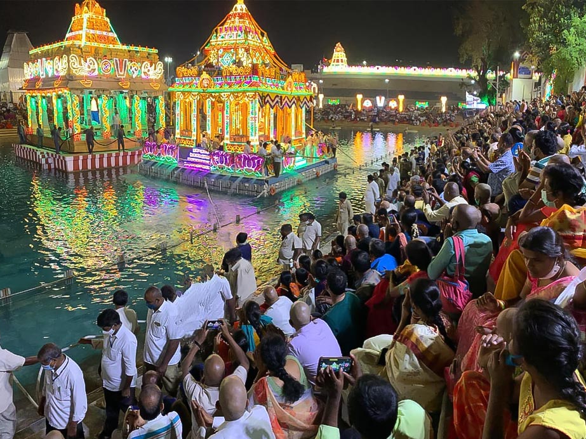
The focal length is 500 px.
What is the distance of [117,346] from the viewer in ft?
14.9

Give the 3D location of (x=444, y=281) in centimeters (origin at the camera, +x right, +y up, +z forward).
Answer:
(110, -45, 362)

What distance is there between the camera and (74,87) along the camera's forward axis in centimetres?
2361

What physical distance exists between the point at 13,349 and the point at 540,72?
34.5 metres

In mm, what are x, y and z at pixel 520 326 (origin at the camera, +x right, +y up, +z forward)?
(860, -404, 1880)

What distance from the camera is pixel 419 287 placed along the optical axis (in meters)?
3.06

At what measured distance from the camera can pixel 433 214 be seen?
5374 mm

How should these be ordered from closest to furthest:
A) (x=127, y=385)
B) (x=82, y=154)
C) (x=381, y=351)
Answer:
(x=381, y=351), (x=127, y=385), (x=82, y=154)

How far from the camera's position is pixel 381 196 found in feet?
37.6

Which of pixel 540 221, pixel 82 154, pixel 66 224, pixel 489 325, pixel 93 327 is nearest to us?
pixel 489 325

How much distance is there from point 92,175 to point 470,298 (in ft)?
61.7

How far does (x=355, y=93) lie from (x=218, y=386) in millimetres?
64504

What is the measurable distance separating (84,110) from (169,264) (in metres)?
20.8

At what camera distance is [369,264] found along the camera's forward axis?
4879 mm

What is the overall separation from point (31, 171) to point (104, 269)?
43.7 feet

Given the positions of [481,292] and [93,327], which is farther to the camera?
[93,327]

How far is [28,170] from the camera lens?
799 inches

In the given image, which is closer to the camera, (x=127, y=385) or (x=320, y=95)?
(x=127, y=385)

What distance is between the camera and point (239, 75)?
19.9 m

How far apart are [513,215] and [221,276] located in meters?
3.42

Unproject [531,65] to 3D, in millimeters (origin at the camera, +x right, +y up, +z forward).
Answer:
(15021, 9713, 31430)

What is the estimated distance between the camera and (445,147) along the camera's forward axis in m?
16.1
